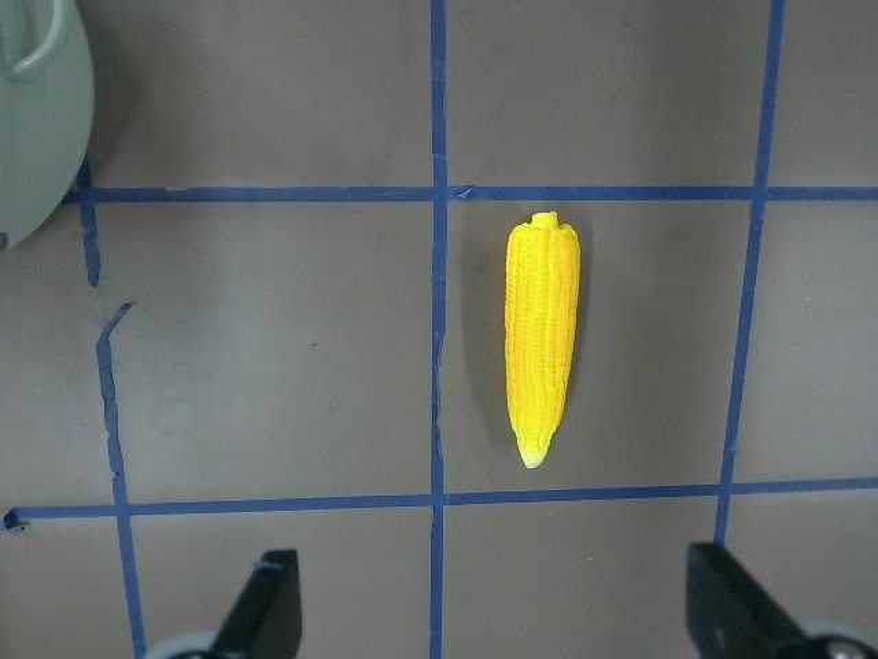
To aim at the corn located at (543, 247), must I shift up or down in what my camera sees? Up.
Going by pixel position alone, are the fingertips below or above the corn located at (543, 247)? Below.
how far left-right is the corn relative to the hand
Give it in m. Right by 0.053 meters.
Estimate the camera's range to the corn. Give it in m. Approx. 0.422 meters.
